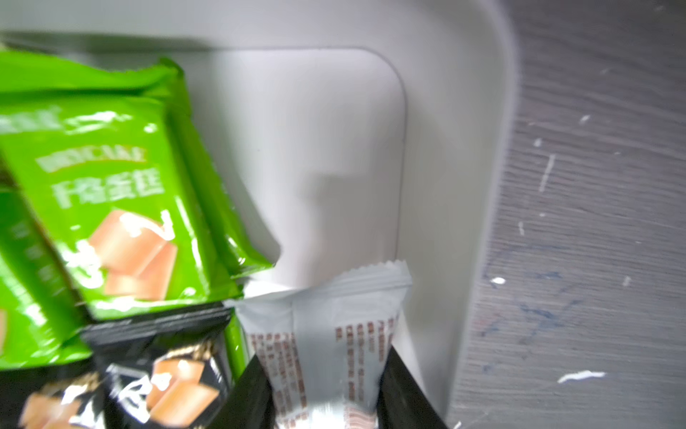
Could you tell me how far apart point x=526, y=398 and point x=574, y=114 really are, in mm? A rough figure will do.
174
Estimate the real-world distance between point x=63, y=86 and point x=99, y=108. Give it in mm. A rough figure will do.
10
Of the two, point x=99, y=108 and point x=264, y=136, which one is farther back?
point x=264, y=136
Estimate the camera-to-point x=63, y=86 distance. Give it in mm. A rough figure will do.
66
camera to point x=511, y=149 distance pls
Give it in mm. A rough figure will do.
107
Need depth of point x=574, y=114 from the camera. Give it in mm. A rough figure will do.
104
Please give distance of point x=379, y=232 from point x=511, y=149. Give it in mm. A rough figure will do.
68
